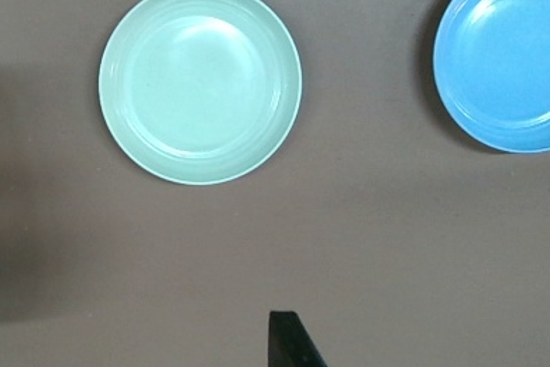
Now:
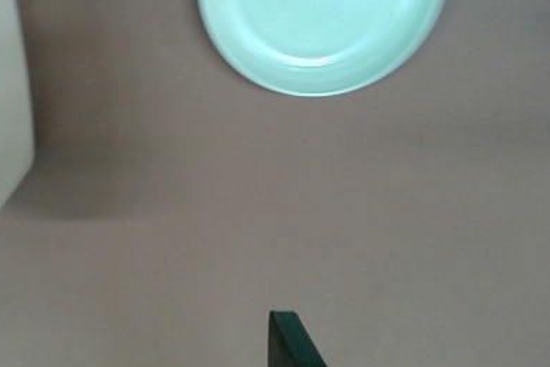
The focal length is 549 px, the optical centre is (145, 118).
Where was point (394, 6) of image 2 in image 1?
[266, 101]
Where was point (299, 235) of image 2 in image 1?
[218, 316]
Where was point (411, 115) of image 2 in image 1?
[298, 193]
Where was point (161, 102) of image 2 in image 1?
[78, 202]
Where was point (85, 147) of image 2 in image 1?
[11, 251]
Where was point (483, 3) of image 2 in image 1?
[339, 93]
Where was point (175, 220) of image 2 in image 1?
[102, 314]
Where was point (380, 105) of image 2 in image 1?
[270, 187]
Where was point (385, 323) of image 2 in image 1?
out of view
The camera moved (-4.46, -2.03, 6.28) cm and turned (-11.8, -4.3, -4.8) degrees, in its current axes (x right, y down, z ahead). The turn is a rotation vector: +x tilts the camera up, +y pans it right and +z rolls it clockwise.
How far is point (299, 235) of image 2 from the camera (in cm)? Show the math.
Same point in image 1: (218, 316)
Lens distortion: small
Without the rotation = (218, 316) rotated by (11.8, 4.3, 4.8) degrees = (244, 204)
Disparity in x = 244 - 299 = -55 px
Pixels from centre = 244 - 145 = 99 px
Depth = (focal length * move right - pixels from centre * move ahead) / disparity = (549 * (-4.46) - 99 * 6.28) / (-55) = (-2448.54 - 621.72) / (-55) = -3070.26 / (-55) = 55.8 cm
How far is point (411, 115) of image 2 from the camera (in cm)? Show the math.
Same point in image 1: (298, 193)
Lens distortion: small
Without the rotation = (298, 193) rotated by (11.8, 4.3, 4.8) degrees = (340, 94)
Disparity in x = 340 - 411 = -71 px
Pixels from centre = 340 - 145 = 195 px
Depth = (focal length * move right - pixels from centre * move ahead) / disparity = (549 * (-4.46) - 195 * 6.28) / (-71) = (-2448.54 - 1224.6) / (-71) = -3673.14 / (-71) = 51.7 cm
